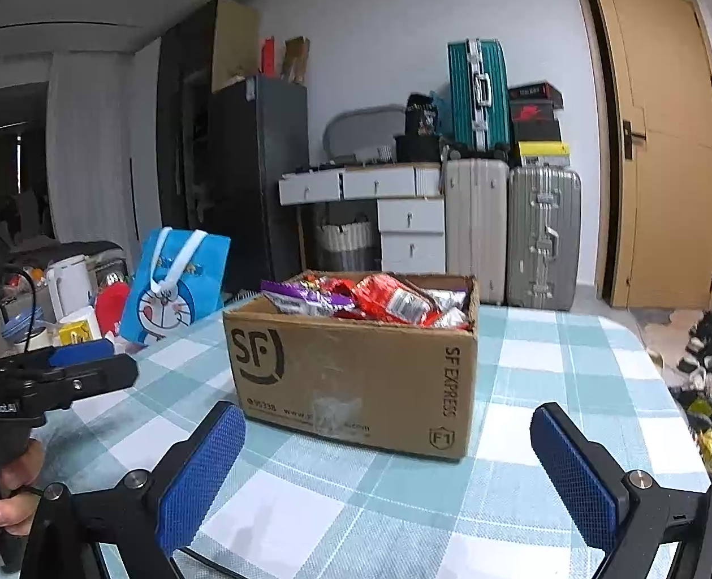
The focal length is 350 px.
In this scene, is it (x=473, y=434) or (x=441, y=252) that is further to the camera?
(x=441, y=252)

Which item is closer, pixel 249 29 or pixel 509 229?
pixel 509 229

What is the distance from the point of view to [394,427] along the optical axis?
0.255 metres

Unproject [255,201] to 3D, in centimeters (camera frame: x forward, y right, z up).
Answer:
(225.7, -69.3, 59.9)

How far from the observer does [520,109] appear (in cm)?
157.8

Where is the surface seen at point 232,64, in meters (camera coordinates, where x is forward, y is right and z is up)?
(2.222, -1.025, 1.789)

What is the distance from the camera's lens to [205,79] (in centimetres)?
228.6

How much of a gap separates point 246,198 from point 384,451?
7.596 ft

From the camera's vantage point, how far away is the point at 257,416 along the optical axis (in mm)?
305

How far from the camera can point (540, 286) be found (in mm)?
1610

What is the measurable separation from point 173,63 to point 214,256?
3.028 meters

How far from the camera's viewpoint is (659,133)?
131.1 centimetres

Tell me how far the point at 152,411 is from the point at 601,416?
0.468m

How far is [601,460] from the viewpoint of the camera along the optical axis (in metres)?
0.063

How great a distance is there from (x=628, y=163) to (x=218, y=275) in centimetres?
214.0

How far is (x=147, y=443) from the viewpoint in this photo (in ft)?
0.894

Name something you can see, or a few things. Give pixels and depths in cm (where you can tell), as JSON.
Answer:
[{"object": "snack packets", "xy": [372, 303], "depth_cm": 28.4}, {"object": "kettle", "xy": [69, 281]}]

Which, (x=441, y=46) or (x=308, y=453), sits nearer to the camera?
(x=308, y=453)
